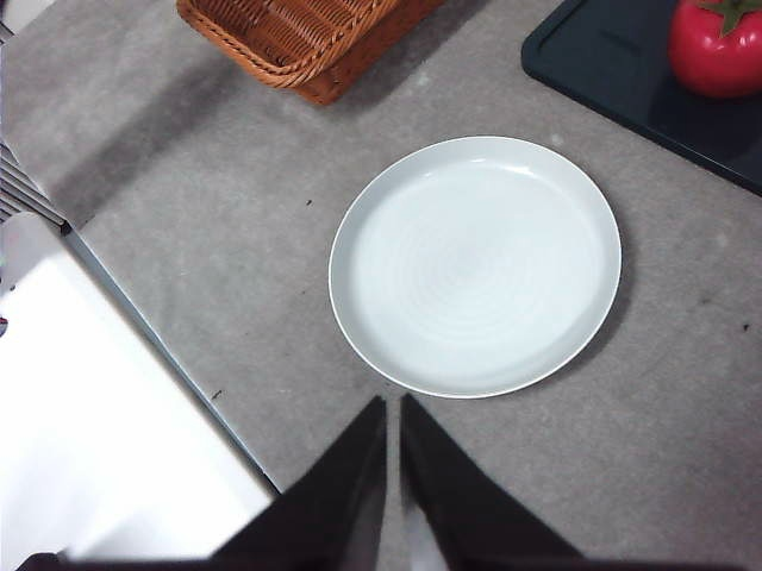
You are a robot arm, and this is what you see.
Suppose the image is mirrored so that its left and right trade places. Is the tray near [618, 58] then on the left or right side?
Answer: left
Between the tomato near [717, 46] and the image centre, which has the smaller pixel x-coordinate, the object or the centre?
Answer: the centre
